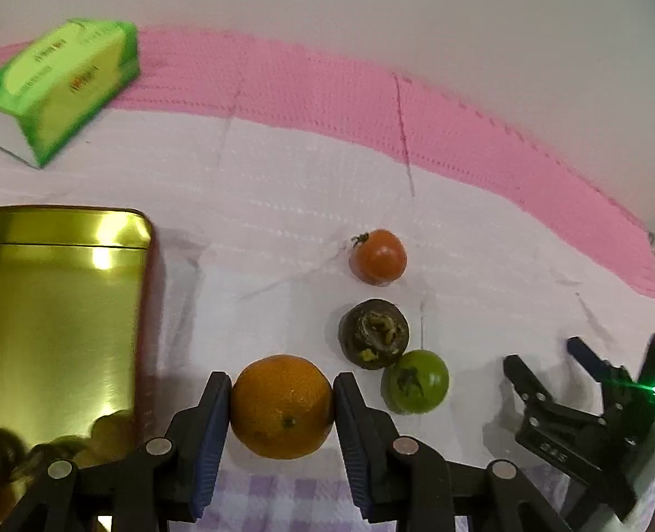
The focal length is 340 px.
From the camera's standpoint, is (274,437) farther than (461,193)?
No

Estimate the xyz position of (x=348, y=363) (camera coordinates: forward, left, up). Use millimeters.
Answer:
(198, -13, -58)

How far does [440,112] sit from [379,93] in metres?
0.075

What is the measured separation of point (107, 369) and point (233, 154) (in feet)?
0.566

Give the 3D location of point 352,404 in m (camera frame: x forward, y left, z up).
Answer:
(0.095, -0.008, -0.041)

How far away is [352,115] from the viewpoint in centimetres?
29.5

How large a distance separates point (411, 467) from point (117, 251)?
0.639 ft

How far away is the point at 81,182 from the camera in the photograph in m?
0.193

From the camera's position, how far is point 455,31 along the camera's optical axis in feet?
0.942

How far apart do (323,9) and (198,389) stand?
36.3cm

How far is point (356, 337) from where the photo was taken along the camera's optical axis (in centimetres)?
18.9

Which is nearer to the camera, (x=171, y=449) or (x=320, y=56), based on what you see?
(x=171, y=449)

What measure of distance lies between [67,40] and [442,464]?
0.346 m

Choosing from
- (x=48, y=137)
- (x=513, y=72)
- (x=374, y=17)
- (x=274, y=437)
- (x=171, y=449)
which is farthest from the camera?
(x=513, y=72)

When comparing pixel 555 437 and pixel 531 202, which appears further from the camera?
pixel 531 202

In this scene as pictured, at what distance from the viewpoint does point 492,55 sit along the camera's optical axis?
0.995 ft

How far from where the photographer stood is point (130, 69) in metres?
0.231

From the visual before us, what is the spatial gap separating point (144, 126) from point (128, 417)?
21.6 centimetres

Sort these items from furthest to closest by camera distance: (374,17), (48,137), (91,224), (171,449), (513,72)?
(513,72) → (374,17) → (48,137) → (91,224) → (171,449)

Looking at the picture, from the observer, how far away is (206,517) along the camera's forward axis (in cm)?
13.6

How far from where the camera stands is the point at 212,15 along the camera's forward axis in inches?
11.12

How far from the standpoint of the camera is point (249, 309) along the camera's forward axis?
0.193m

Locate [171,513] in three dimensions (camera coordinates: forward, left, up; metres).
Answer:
(0.056, 0.034, -0.056)
